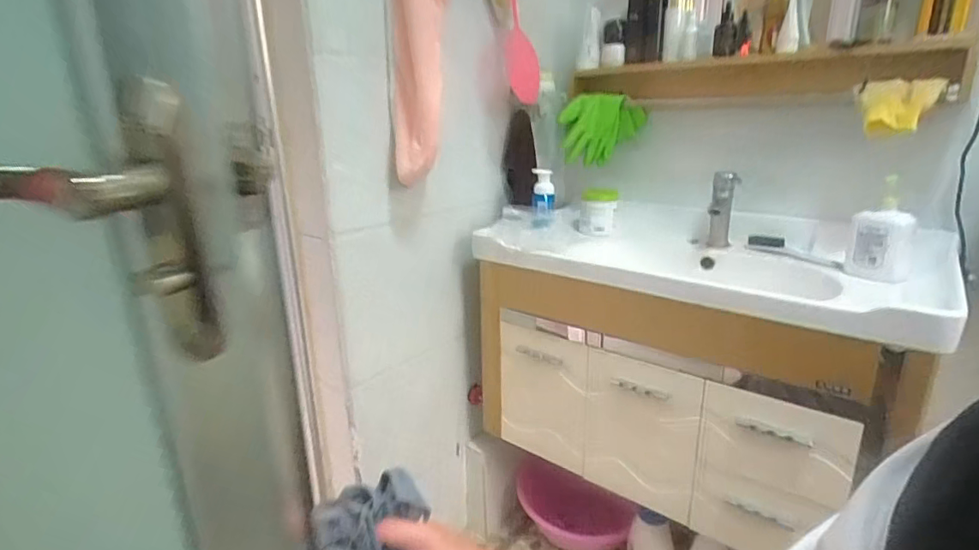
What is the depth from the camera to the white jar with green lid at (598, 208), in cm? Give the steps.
Edges: (598, 187), (598, 235)
Actual size across the view: about 11.7 cm
Apparent size = 235 - 187 = 48 px
Focal length: about 520 px
Distance = focal length * actual size / apparent size = 520 * 11.7 / 48 = 126.8 cm
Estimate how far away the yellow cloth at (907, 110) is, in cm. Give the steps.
Edges: (857, 96), (947, 87)
Actual size across the view: about 15.5 cm
Apparent size = sqrt((947 - 857)^2 + (96 - 87)^2) = 90 px
Distance = focal length * actual size / apparent size = 520 * 15.5 / 90 = 89.6 cm
